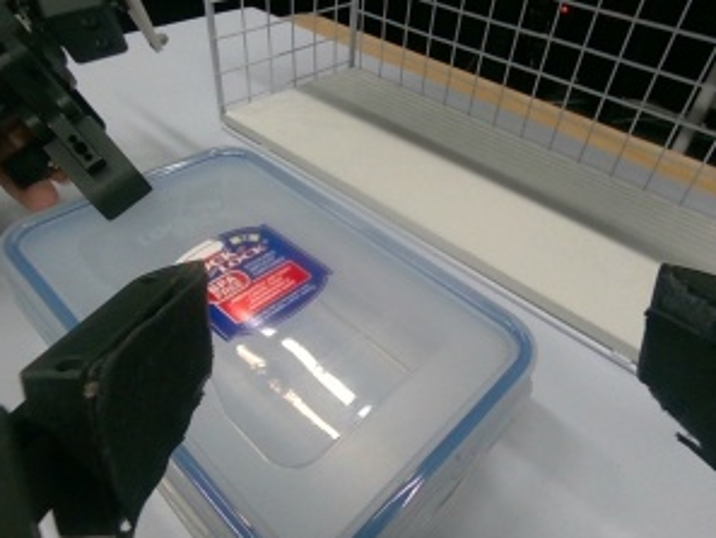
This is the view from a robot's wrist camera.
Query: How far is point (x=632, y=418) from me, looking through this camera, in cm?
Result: 24.7
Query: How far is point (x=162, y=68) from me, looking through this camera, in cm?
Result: 50.9
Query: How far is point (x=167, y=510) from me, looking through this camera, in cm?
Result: 20.3
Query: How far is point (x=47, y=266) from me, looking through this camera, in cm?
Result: 21.9
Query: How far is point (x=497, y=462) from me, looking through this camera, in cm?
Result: 22.7
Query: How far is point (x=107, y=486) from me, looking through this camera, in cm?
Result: 6.5
